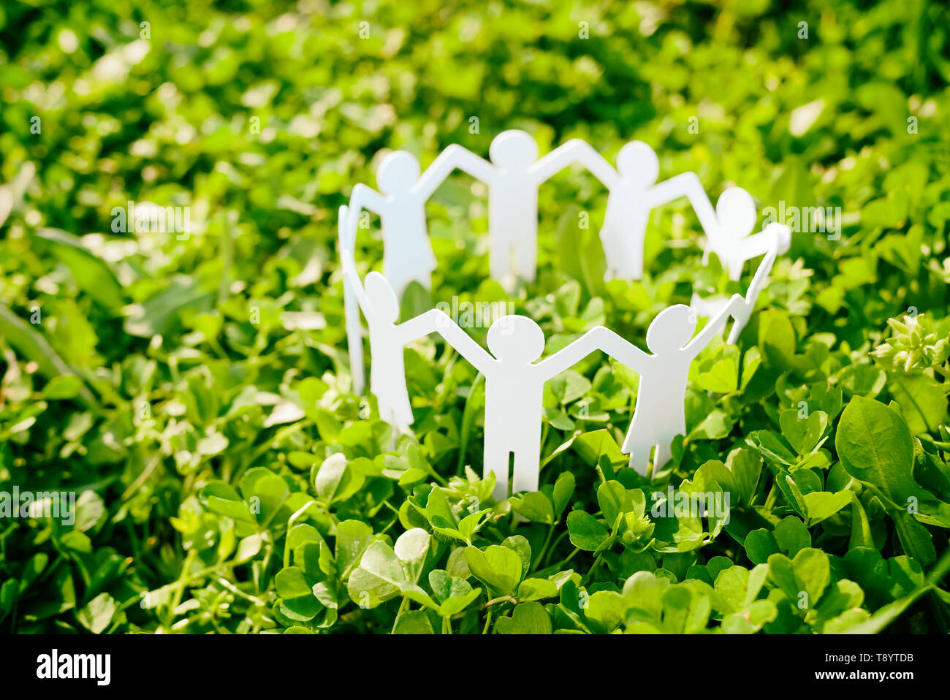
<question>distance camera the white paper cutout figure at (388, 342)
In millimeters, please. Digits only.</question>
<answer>342</answer>
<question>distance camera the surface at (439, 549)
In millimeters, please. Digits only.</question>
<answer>321</answer>
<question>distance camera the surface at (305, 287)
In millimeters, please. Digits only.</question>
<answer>458</answer>
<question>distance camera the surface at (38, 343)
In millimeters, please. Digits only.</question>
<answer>418</answer>
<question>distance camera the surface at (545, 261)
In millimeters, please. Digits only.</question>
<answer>451</answer>
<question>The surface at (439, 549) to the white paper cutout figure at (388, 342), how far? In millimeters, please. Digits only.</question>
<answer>69</answer>
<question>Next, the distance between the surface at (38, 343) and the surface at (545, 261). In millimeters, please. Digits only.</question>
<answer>208</answer>
